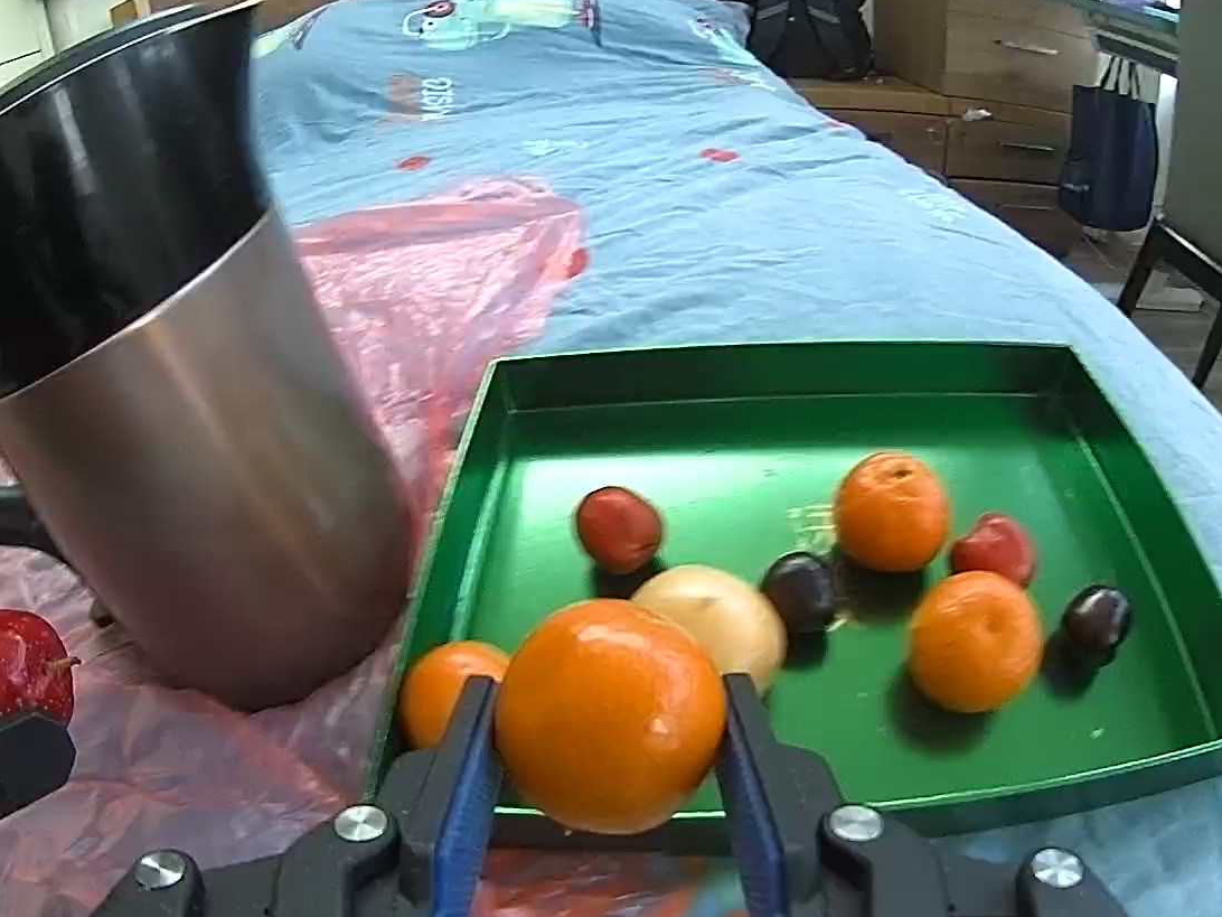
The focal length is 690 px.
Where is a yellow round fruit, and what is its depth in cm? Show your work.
Location: (725, 619)
Edges: (666, 571), (780, 667)
Apparent size = sqrt((780 - 666)^2 + (667 - 571)^2) = 149 px
Real size ≈ 4.6 cm
Distance = focal length * real size / apparent size = 690 * 4.6 / 149 = 21.3 cm
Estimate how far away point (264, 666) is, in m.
0.23
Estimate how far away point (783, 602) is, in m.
0.22
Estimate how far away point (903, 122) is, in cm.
128.3
